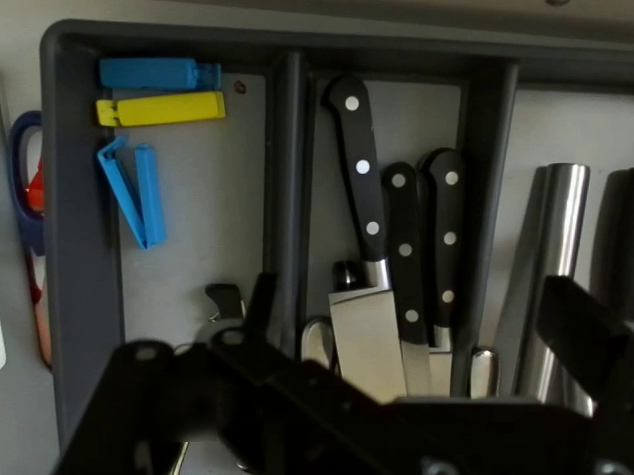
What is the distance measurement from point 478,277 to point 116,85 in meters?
0.215

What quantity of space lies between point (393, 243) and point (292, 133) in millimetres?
83

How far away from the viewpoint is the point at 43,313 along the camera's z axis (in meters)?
0.289

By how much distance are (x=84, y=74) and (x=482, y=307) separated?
241 mm

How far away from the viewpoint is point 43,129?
223 millimetres

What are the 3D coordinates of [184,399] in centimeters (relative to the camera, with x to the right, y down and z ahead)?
(-3.0, 3.7, 11.1)

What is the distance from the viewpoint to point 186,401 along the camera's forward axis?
0.365 feet

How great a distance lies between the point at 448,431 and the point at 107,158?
0.234 m

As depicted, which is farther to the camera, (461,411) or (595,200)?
(595,200)

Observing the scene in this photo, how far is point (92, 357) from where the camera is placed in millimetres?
273

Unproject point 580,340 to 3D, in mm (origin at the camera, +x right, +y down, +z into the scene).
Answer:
(73, 29, 134)

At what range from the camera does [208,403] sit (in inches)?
4.49

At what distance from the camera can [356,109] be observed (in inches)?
9.97

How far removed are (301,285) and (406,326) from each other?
0.065 meters

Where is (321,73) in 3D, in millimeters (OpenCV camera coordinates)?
(2, -88, 260)

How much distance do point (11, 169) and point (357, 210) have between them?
191 millimetres

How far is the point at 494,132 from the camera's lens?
0.814 ft

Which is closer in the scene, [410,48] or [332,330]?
[410,48]

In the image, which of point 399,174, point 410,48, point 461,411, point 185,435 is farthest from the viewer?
point 399,174

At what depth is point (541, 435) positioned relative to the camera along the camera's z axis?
87 millimetres

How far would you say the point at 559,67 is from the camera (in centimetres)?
24.2

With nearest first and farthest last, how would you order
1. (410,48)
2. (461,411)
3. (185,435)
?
1. (461,411)
2. (185,435)
3. (410,48)

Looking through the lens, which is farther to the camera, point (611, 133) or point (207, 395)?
point (611, 133)
